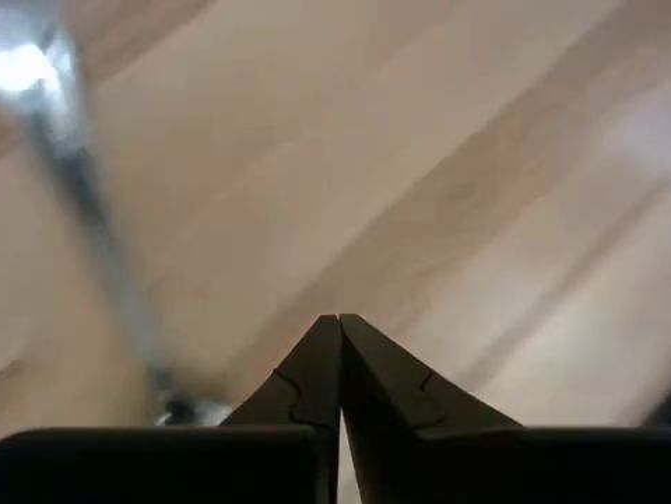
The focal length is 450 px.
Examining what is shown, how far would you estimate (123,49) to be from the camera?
0.12m

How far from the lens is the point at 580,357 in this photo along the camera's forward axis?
0.26 metres

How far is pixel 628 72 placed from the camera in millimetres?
217

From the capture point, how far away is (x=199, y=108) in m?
0.13

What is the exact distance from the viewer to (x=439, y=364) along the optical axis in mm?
209

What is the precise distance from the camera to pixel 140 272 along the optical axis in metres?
0.14

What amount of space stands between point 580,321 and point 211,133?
21.5 centimetres

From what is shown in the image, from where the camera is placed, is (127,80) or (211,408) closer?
(127,80)

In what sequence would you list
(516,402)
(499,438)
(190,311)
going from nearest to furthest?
(499,438), (190,311), (516,402)

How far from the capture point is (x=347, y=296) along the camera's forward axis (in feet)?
0.58

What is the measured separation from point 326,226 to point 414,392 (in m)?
0.10

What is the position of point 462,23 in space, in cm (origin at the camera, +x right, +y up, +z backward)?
(4.6, 8.3, -16.9)

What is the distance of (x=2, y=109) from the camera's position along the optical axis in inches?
4.36

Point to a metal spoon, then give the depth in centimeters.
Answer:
(62, 167), 12.1 centimeters

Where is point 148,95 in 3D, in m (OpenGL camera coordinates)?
(-0.054, 0.045, -0.127)

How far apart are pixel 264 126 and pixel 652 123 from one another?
0.658 feet

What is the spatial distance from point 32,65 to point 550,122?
193mm

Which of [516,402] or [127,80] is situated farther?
[516,402]
